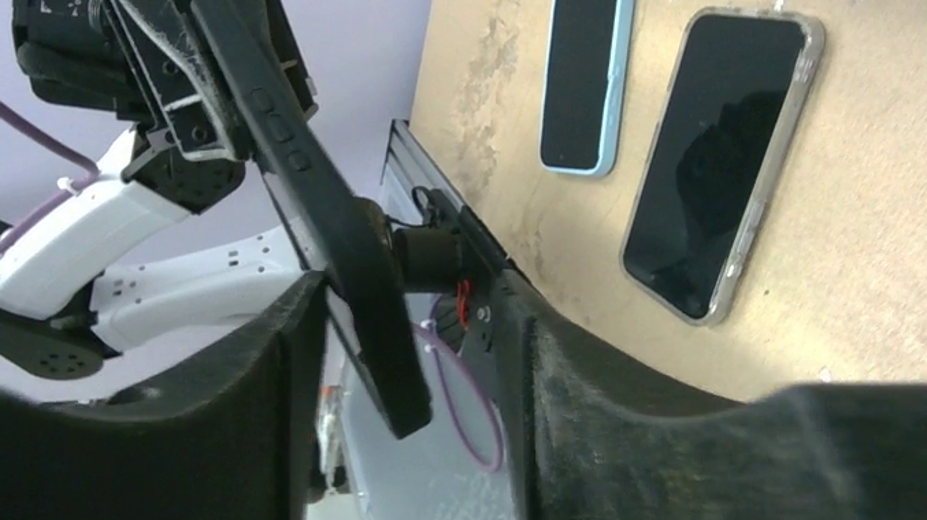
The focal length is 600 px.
(1) How far into the scene is the phone @ column 751, row 52, counting from the camera?
Options: 0.13 metres | 0.57 metres | 0.27 metres
Solution: 0.27 metres
(2) Along whichever side is longest, how long is the phone @ column 751, row 52?
Options: 0.15 metres | 0.07 metres | 0.04 metres | 0.30 metres
Solution: 0.15 metres
